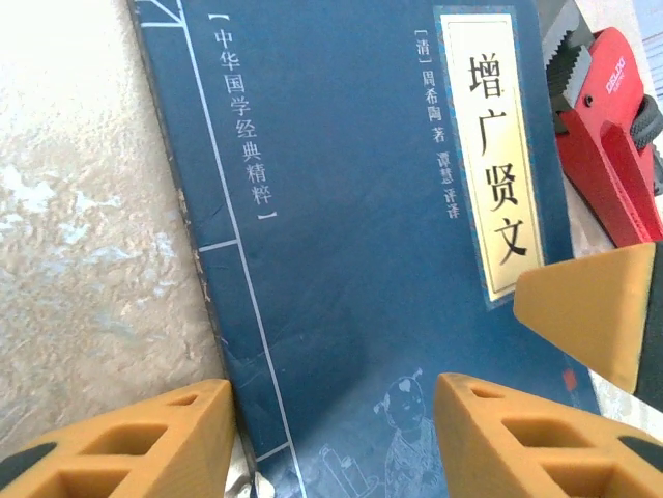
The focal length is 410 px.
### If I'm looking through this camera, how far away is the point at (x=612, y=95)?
Looks like 0.180 m.

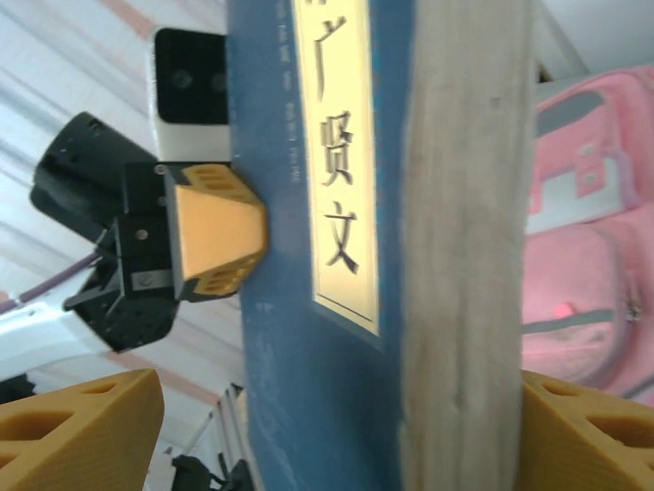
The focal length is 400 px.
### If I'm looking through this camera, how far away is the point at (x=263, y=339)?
Looks like 0.147 m.

